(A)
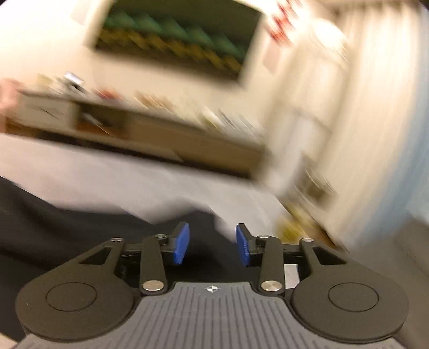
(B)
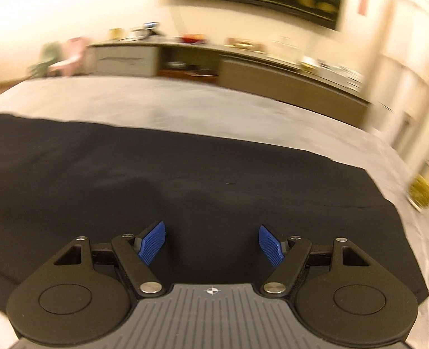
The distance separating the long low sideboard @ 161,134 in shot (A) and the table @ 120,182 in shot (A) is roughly 110.3 centimeters.
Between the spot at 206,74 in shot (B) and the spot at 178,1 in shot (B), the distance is 72.8 centimeters.
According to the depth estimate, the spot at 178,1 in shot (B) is 127.9 centimeters from the camera.
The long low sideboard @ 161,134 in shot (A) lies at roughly 145.9 centimeters from the camera.
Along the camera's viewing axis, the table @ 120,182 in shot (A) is 43.0 centimeters out.
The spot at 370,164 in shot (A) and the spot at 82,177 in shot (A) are 171.9 centimeters apart.
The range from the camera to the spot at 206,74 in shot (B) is 146.4 centimeters.
